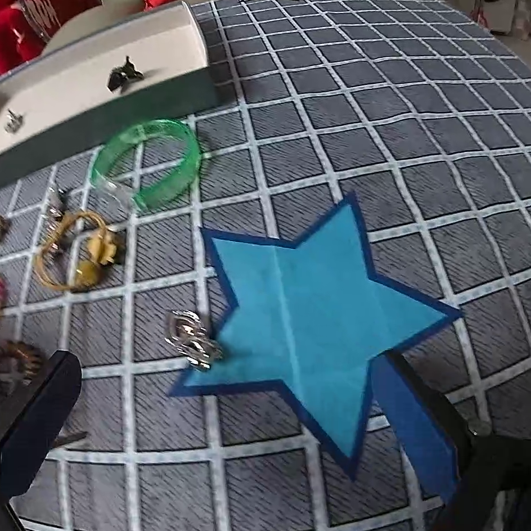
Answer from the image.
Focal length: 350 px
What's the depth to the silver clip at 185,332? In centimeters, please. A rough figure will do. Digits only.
16

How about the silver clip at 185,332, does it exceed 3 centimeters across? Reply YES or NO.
NO

